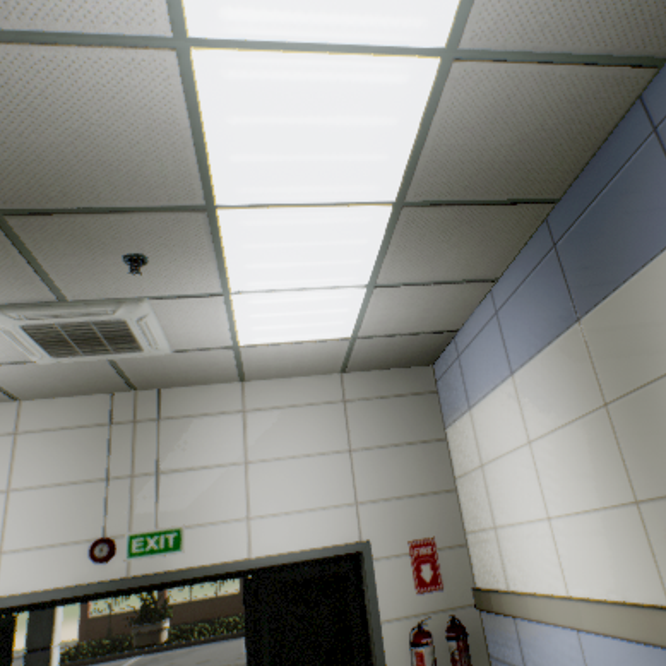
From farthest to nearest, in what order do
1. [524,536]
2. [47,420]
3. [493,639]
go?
[47,420], [493,639], [524,536]

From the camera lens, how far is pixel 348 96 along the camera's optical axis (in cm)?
223

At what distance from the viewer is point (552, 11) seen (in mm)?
1916

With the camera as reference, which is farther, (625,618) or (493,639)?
(493,639)

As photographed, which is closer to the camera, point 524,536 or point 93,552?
point 524,536

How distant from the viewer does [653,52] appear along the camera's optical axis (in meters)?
2.13

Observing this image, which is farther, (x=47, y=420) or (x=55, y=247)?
(x=47, y=420)

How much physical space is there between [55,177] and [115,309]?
1.31m

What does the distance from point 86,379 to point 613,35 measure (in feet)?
15.4

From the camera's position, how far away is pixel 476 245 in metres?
3.51

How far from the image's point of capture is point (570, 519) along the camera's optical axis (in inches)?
131

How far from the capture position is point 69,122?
2250mm

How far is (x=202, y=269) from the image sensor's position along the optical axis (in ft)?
11.3

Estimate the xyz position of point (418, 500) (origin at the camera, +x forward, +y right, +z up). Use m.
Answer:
(5.34, 0.84, -1.61)

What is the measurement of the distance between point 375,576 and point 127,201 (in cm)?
391

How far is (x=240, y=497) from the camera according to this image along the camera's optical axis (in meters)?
5.23

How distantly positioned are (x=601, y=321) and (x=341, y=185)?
156 centimetres

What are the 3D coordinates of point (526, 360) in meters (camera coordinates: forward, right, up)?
(3.73, 1.36, -0.18)

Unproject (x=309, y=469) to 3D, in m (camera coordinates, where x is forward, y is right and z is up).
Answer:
(5.36, -0.21, -1.29)

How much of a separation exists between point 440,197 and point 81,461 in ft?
13.5

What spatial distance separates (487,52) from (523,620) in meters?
3.95

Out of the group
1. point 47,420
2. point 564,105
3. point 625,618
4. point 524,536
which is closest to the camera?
point 564,105

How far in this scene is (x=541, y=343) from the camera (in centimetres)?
349
